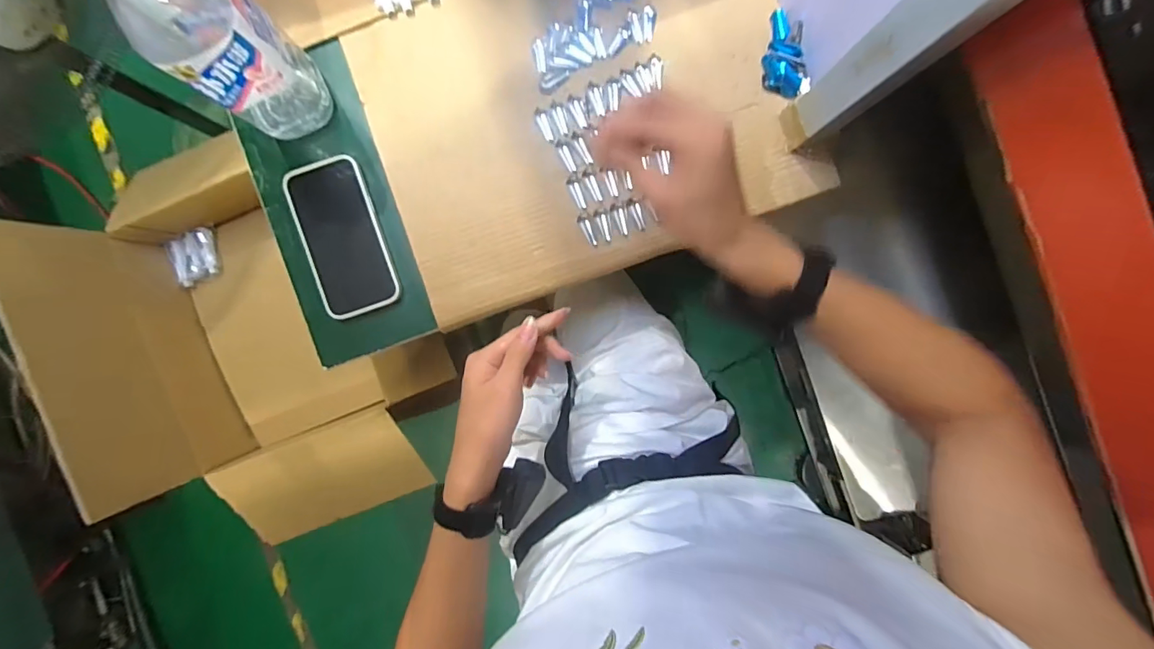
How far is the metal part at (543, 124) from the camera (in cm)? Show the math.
Opposite edges: (538, 108), (551, 144)
Physical size across the view ≈ 4.2 cm
Apparent size = √((551 − 538)² + (144 − 108)²) = 38 px
Focal length ≈ 490 px
Depth = focal length × physical size / apparent size = 490 × 4.2 / 38 = 54.2 cm
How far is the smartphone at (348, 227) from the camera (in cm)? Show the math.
Opposite edges: (315, 162), (368, 312)
Physical size across the view ≈ 17.5 cm
Apparent size = √((368 − 315)² + (312 − 162)²) = 159 px
Depth = focal length × physical size / apparent size = 490 × 17.5 / 159 = 53.9 cm
